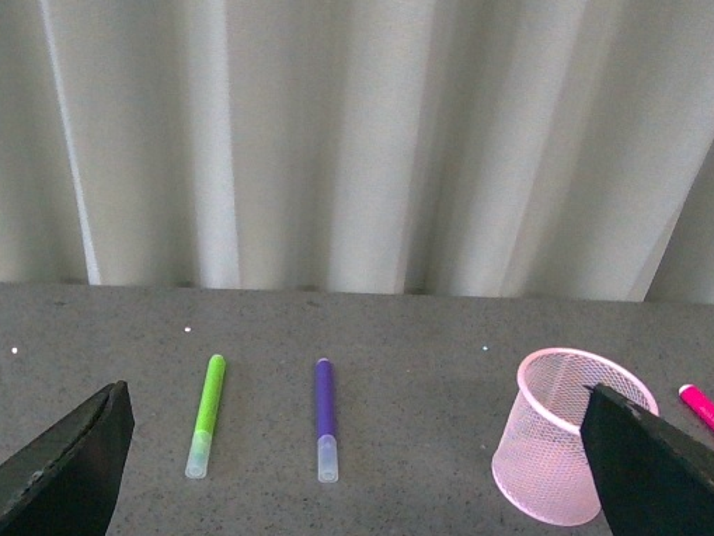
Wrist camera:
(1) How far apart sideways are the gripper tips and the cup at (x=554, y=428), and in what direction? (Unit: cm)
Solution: right 15.6 cm
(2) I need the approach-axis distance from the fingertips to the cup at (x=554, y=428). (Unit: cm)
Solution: approximately 18.9 cm
